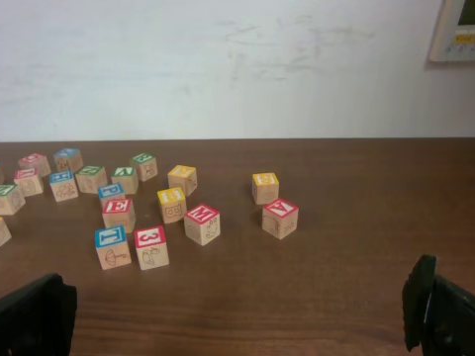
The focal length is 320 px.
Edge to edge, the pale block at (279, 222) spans 1.7 in.
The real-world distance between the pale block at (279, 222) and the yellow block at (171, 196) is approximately 5.3 in.
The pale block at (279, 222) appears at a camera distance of 14.2 in.
